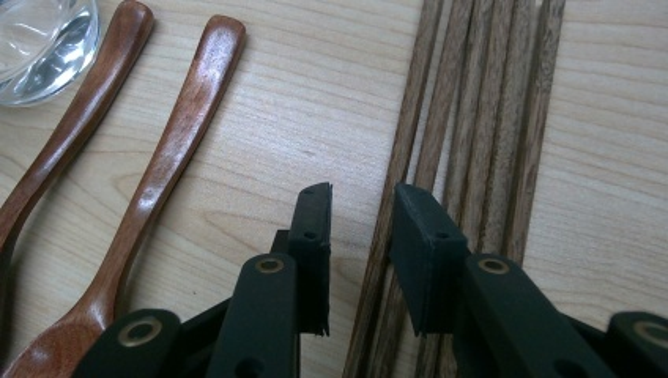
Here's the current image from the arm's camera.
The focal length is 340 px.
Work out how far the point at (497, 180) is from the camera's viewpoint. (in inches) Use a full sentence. Measured from the camera, the point at (497, 180) is 4.4 inches away.
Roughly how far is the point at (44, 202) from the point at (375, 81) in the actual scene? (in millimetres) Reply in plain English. Straight-line distance, the point at (44, 202) to the point at (375, 81): 135 millimetres.
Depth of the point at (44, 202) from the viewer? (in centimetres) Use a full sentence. From where the picture was taken, the point at (44, 202) is about 13.1 centimetres away.
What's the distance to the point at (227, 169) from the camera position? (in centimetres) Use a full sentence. Relative to the camera, the point at (227, 169) sits at a depth of 12.7 centimetres.
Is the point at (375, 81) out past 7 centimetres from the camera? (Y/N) Y
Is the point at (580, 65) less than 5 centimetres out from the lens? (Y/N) N
